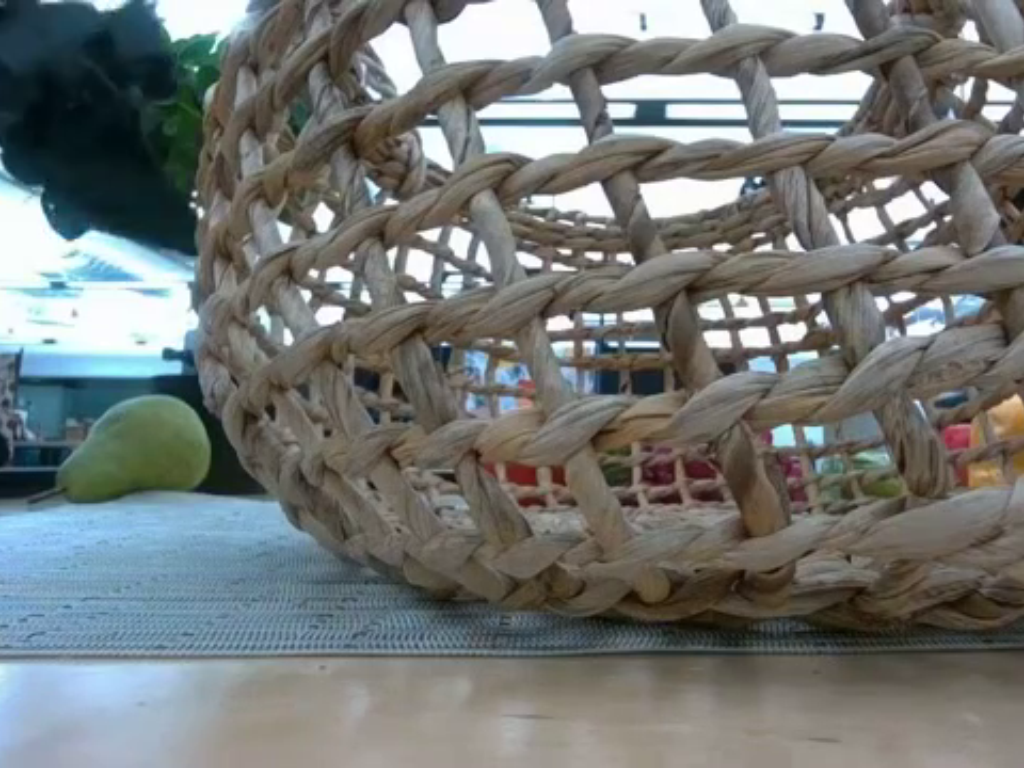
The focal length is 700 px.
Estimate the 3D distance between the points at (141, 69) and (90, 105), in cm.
6.8
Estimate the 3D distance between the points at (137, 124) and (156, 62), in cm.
6.1
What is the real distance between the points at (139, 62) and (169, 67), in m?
0.020
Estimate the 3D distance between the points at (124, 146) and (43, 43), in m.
0.071
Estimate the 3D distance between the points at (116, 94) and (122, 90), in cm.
6.8
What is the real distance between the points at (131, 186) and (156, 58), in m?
0.088
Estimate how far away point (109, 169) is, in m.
0.371
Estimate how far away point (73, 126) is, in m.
0.348
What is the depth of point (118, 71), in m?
0.397
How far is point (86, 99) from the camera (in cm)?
35.1
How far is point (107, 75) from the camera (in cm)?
39.5
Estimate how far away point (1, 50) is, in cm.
29.9
